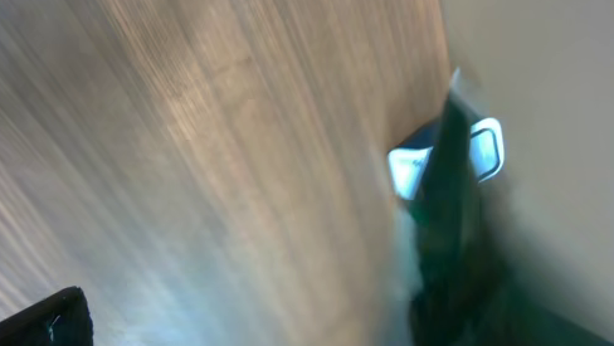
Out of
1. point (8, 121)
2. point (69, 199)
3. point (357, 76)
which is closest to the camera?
point (8, 121)

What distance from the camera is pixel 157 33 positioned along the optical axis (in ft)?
1.070

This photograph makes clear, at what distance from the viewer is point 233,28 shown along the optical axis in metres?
0.365

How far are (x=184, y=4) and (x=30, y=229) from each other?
8.54 inches

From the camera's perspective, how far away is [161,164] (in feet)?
1.163

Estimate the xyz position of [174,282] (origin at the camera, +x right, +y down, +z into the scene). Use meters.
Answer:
(-0.129, 0.106, 0.390)

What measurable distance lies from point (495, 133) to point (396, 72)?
0.144 metres

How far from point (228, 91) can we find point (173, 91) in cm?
5.3

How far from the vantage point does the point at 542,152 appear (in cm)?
54.8

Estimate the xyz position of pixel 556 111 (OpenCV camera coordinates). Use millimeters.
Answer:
(300, -74, 499)

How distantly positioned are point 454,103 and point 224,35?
0.357 metres

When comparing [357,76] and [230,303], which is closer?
[230,303]

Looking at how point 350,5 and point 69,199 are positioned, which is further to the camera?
point 350,5

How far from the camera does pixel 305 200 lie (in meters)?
0.469

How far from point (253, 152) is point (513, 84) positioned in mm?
345

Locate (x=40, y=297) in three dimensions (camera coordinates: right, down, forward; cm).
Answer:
(-21.5, 10.1, 31.9)

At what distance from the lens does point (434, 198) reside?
528 millimetres

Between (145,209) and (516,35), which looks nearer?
(145,209)

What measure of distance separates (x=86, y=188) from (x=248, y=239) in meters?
0.171

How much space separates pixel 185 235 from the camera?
386mm

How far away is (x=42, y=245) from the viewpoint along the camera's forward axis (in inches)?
12.23

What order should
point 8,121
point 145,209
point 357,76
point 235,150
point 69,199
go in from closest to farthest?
1. point 8,121
2. point 69,199
3. point 145,209
4. point 235,150
5. point 357,76

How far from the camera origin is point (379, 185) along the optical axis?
542 mm
